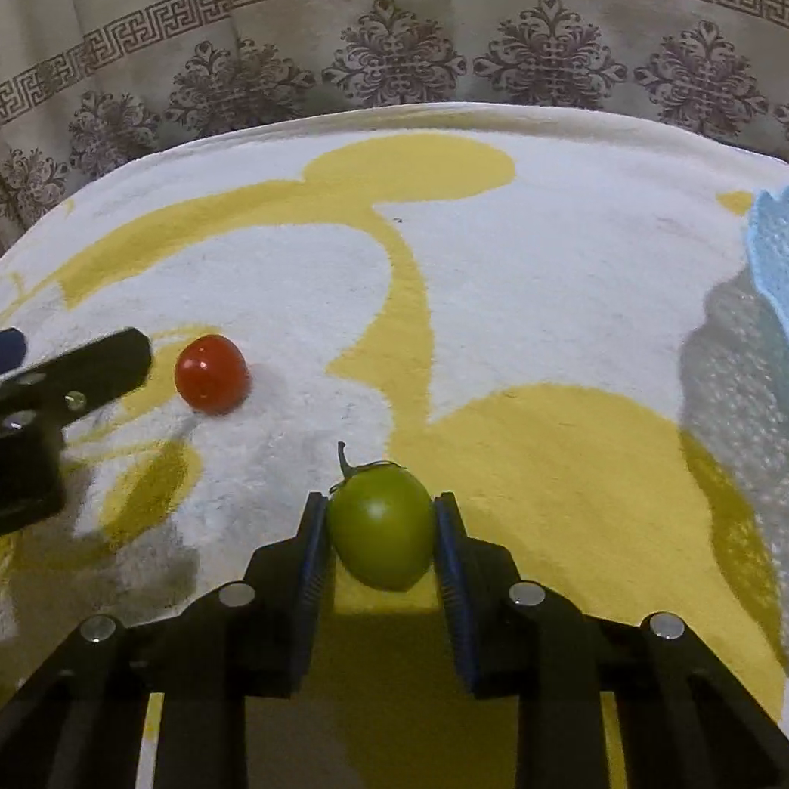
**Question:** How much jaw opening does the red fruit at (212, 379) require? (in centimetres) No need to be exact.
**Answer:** 3 cm or so.

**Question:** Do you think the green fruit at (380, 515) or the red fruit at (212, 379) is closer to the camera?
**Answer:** The green fruit is in front.

